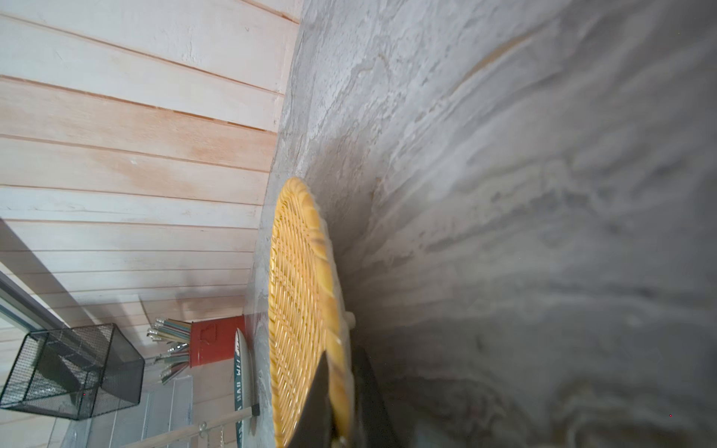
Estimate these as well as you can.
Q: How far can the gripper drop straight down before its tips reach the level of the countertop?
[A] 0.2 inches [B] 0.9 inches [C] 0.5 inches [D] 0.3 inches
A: B
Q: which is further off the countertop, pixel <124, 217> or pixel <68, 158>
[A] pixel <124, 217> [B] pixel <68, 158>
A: B
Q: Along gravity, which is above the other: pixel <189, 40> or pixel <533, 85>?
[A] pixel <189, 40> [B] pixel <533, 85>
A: A
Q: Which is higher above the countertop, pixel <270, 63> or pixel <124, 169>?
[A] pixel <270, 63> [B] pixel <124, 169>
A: B
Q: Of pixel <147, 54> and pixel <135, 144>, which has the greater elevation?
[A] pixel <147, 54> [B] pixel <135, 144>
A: B
